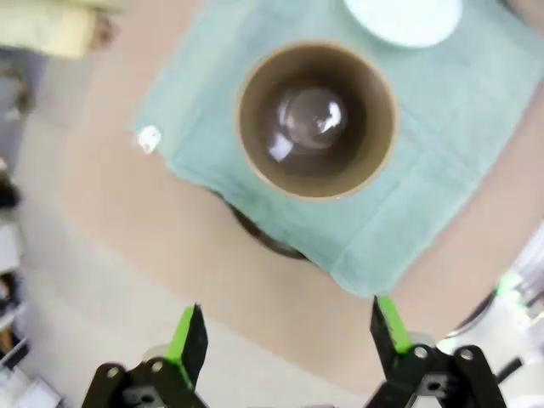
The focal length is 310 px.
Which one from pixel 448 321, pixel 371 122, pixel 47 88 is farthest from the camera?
pixel 47 88

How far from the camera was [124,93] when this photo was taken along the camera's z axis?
1.074 ft

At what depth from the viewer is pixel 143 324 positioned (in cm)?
157.5

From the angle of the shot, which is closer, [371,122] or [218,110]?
[371,122]

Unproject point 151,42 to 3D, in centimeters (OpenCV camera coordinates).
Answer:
(-13.7, -19.3, 30.4)

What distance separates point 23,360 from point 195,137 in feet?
11.253

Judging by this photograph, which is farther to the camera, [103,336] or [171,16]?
[103,336]

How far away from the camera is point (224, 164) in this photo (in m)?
0.328

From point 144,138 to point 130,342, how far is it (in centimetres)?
173.7

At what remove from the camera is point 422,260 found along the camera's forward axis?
1.127 feet

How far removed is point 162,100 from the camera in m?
0.324

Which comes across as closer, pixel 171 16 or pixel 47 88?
pixel 171 16

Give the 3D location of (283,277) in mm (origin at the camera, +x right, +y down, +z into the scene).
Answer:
(17, 84, 373)

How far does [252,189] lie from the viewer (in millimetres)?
334

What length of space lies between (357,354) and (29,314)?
2.533 metres

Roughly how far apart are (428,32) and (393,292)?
0.986 feet

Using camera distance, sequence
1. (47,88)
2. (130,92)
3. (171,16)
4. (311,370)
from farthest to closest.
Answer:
1. (47,88)
2. (311,370)
3. (130,92)
4. (171,16)

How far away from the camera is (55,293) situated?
1644mm

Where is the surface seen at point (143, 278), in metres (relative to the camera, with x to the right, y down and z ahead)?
(-0.653, 0.357, 1.474)

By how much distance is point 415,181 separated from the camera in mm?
305

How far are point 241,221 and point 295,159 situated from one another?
0.084 meters

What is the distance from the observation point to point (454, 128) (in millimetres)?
280

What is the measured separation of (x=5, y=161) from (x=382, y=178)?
214.3cm
